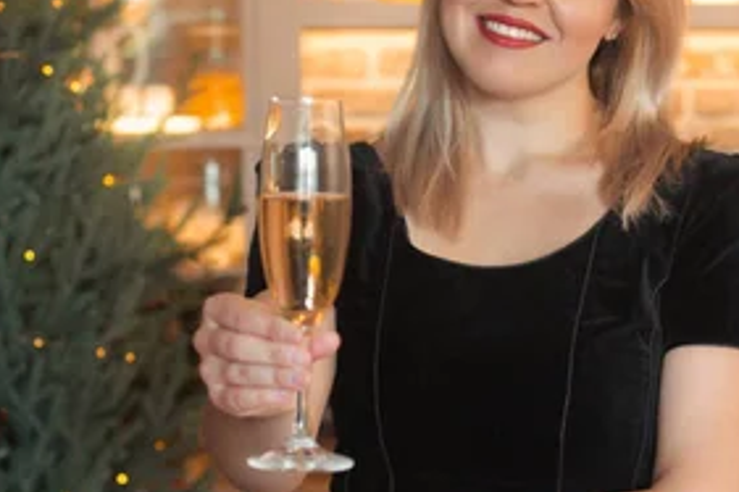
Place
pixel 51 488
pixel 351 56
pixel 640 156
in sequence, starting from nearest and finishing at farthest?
1. pixel 640 156
2. pixel 51 488
3. pixel 351 56

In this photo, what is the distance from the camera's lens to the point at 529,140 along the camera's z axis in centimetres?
171

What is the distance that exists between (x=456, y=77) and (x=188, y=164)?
1853mm

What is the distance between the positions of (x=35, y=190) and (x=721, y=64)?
1794 millimetres

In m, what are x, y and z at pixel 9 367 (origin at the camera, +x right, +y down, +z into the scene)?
(-0.45, 0.15, 2.44)

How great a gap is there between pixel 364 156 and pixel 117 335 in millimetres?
809

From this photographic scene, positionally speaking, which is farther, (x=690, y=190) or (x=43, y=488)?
(x=43, y=488)

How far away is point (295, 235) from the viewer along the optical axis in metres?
1.40

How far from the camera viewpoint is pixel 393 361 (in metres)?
1.65

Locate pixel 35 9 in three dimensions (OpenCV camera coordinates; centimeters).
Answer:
(-42, -30, 250)

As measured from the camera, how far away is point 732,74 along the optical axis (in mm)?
3852

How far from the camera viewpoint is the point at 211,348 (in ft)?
4.87

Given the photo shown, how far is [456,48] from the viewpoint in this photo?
1.65 meters

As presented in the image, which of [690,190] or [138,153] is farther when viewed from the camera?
[138,153]

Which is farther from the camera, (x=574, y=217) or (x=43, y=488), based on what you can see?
(x=43, y=488)

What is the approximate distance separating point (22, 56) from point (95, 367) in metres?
0.40

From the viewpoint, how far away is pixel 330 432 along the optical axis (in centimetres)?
357

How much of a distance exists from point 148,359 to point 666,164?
1103mm

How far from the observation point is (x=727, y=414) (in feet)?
5.12

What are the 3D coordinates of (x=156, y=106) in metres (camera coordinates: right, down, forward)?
(-0.38, -0.25, 3.52)

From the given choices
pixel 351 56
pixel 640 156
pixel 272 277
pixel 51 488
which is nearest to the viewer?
pixel 272 277

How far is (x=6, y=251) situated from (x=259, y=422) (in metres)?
0.89

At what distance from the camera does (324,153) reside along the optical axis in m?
1.40
